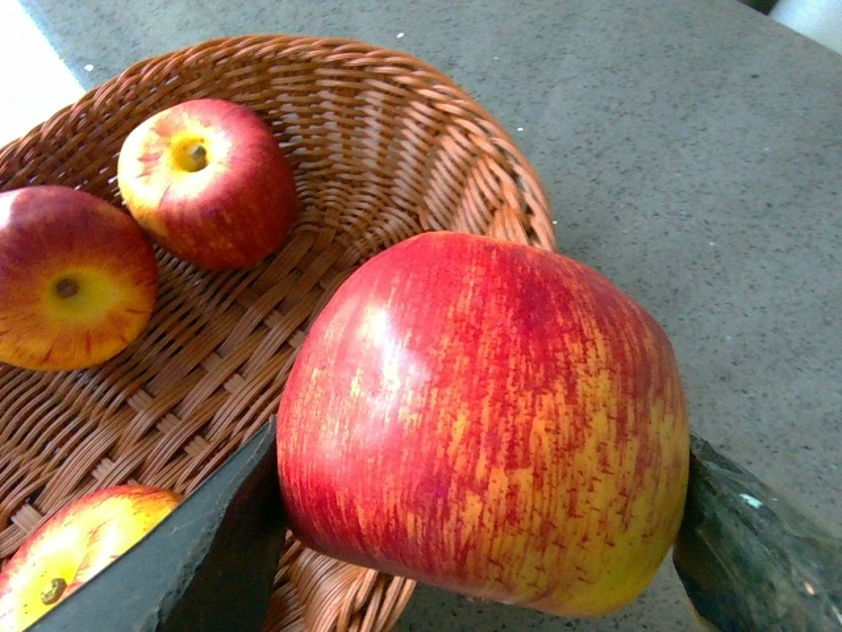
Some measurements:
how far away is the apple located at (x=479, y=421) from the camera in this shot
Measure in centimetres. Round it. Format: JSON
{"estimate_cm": 7}
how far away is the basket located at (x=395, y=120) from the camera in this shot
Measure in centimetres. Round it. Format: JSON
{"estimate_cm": 25}
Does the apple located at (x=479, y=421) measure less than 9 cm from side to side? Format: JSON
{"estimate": true}
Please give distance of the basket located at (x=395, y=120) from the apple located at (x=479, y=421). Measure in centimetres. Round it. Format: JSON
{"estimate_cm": 21}
